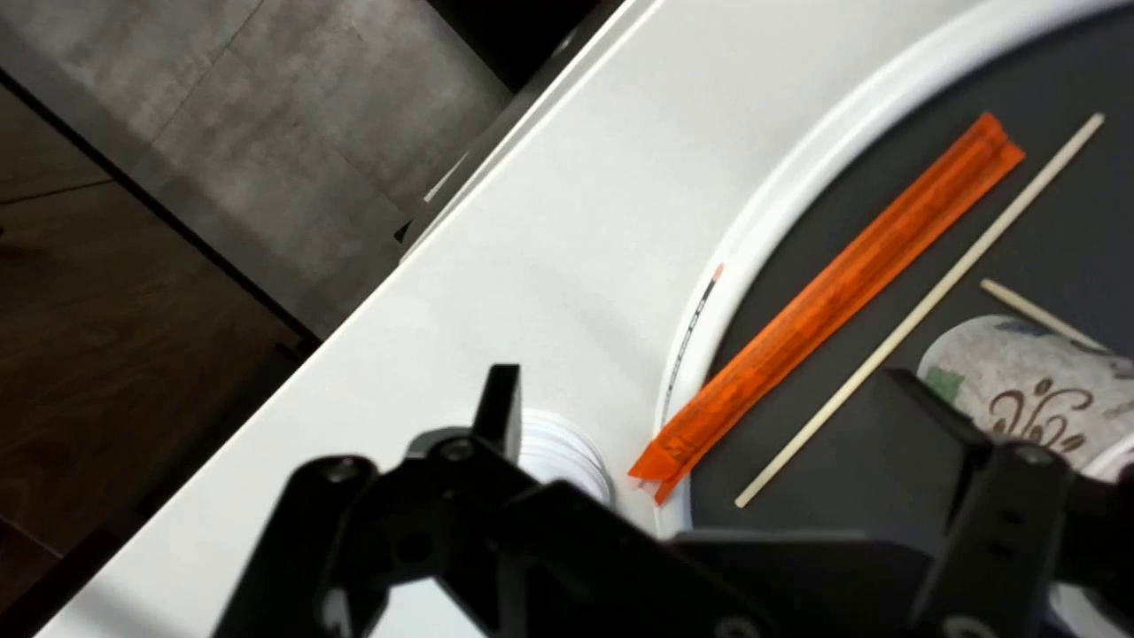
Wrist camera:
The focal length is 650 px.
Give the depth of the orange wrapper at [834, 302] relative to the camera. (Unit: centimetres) Around 27.5 cm
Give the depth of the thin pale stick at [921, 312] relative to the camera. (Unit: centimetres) Around 28.2 cm
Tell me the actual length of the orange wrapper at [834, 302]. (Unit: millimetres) Around 211 mm
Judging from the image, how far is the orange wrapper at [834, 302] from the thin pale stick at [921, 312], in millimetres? Around 42 mm
